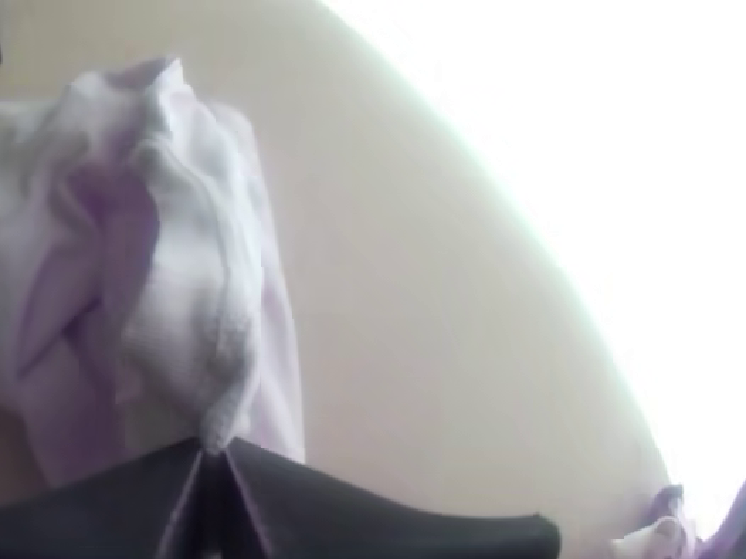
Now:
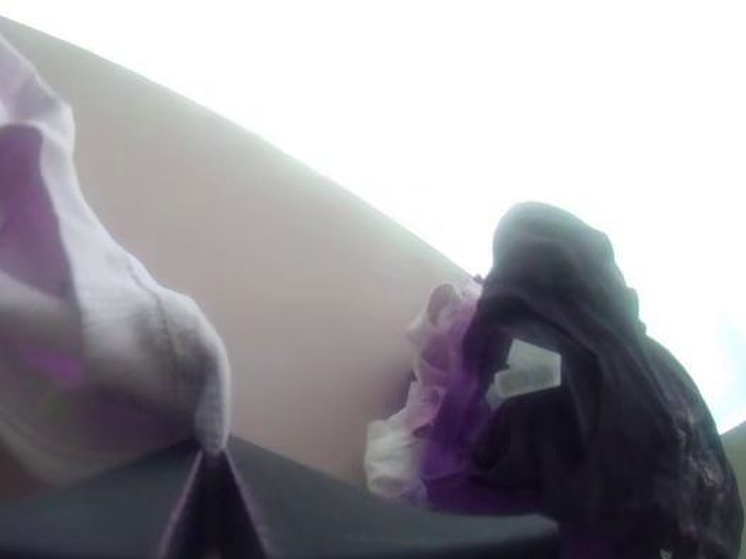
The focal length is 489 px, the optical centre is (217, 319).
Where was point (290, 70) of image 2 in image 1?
[572, 142]
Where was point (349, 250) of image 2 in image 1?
[585, 410]
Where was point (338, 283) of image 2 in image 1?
[564, 451]
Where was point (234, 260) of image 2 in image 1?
[479, 391]
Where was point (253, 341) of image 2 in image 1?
[467, 508]
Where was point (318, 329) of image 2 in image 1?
[530, 508]
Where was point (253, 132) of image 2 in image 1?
[525, 210]
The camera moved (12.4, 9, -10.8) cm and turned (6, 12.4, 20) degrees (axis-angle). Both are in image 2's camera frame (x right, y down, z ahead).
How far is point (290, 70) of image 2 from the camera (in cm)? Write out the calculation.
Same point in image 1: (572, 142)
Lens distortion: too large to triangulate
Estimated depth ≈ 64.2 cm
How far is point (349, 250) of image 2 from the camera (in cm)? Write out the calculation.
Same point in image 1: (585, 410)
Lens distortion: too large to triangulate
Estimated depth ≈ 50.9 cm
